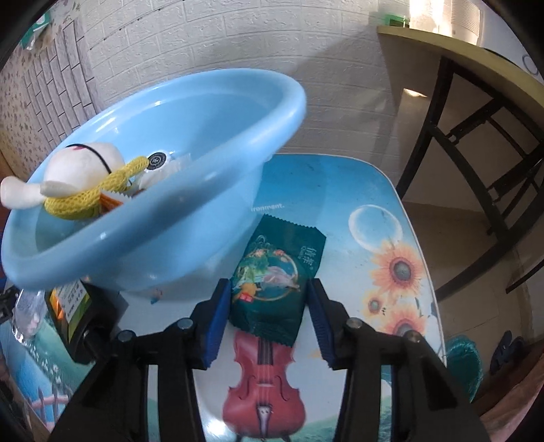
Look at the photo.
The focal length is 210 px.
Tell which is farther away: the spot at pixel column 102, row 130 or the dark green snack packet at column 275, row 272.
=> the spot at pixel column 102, row 130
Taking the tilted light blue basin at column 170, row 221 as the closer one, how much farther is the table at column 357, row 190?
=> 13 centimeters
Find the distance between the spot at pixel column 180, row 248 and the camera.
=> 9 centimeters
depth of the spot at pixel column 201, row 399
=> 9 centimeters
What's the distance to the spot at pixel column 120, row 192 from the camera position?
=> 11 centimeters
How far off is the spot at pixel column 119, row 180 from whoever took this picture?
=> 10 centimeters
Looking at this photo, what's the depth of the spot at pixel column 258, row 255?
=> 13 centimeters
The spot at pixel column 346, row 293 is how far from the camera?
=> 13 centimeters
